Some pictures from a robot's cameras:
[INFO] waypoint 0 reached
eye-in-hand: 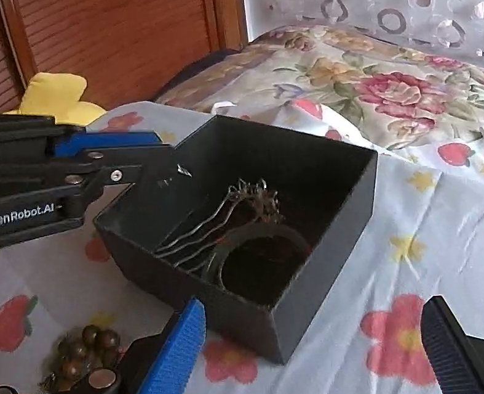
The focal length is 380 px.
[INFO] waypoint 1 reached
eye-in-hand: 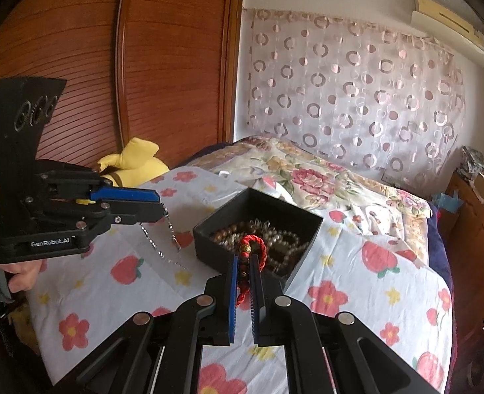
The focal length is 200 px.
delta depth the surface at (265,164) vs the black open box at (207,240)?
Roughly 91.9 cm farther from the camera.
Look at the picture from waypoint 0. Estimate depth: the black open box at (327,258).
I'd estimate 19.3 cm.
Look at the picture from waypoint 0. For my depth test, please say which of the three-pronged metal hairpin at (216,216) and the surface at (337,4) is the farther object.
My answer is the surface at (337,4).
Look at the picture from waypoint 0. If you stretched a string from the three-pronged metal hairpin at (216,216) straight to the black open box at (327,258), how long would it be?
Roughly 10.8 cm in a straight line.
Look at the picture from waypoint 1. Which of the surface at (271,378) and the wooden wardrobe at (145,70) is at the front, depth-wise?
Going with the surface at (271,378).
